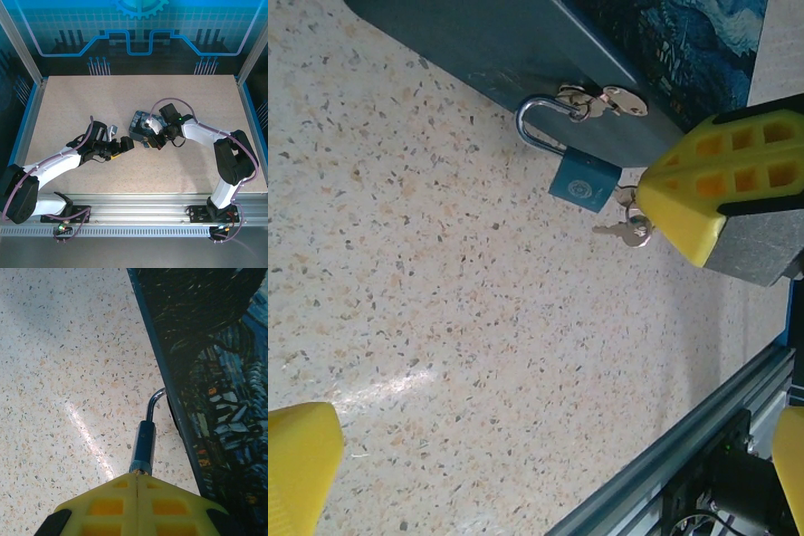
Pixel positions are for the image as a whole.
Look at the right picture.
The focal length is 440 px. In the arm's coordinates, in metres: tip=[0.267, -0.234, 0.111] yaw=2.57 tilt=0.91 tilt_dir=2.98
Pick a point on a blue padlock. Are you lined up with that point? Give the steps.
Blue padlock: at (583, 185)
Where the gripper would land if lowered vertically: (348, 333)
Error right in the image ≈ 0.077 m
Error up in the image ≈ 0.054 m
Image right, in the arm's axes = (cos(yaw), sin(yaw)) = (cos(2.57), sin(2.57)) = (-0.841, 0.541)
Image up, in the arm's axes = (-sin(yaw), cos(yaw)) = (-0.541, -0.841)
Move = error right × image right + error up × image up = 0.077 × (-0.841, 0.541) + 0.054 × (-0.541, -0.841) = (-0.094, -0.004) m
Goal = tip + move = (0.267, -0.234) + (-0.094, -0.004) = (0.173, -0.238) m
Length of the move = √((-0.094)² + (-0.004)²) = 0.094 m
Lined up (within 0.02 m)? 0.094 ≥ 0.02, so no
